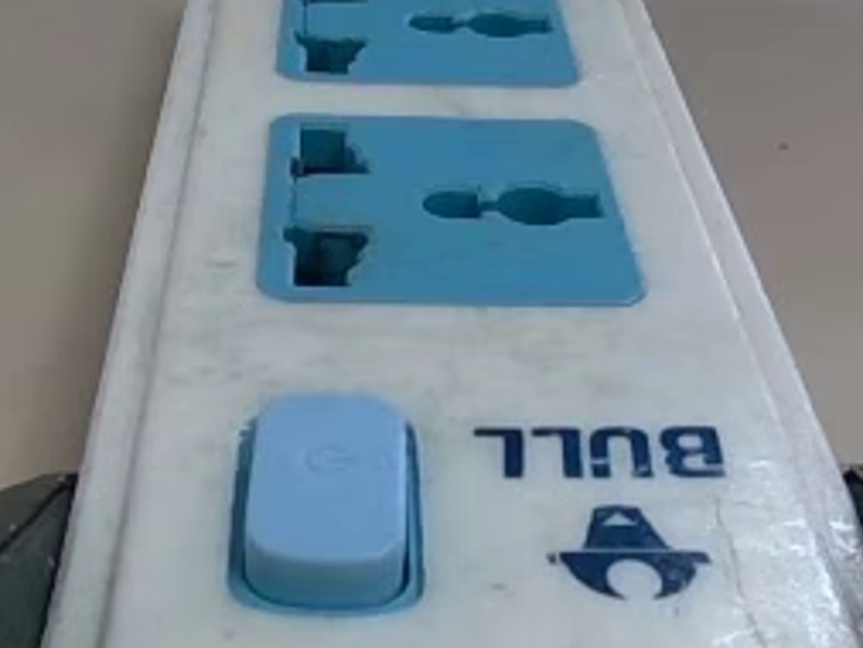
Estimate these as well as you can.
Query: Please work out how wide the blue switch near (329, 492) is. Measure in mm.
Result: It measures about 11 millimetres.
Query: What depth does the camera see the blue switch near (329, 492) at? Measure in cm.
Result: It's about 9.0 centimetres away.
